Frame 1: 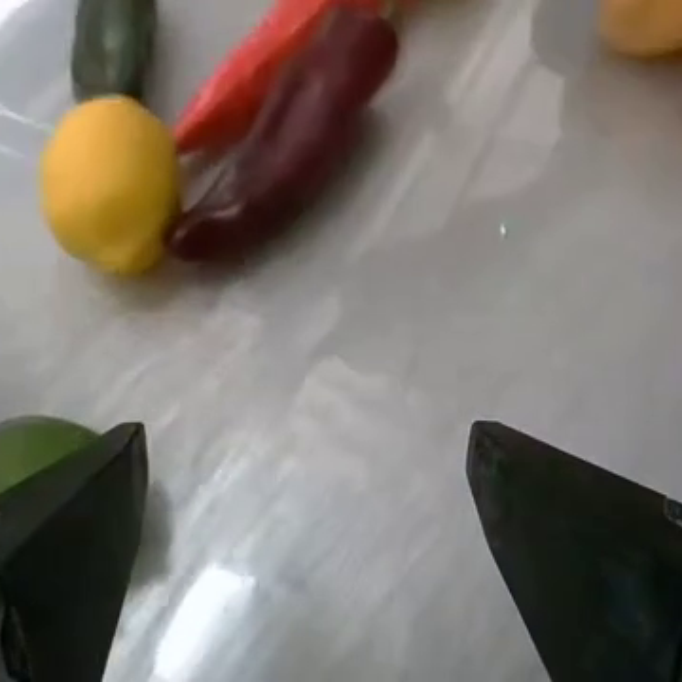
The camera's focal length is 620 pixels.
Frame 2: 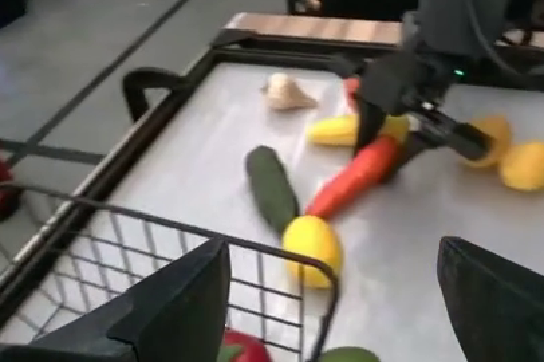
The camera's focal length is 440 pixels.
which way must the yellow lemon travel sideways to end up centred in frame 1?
Right

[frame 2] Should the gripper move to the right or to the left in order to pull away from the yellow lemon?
Left

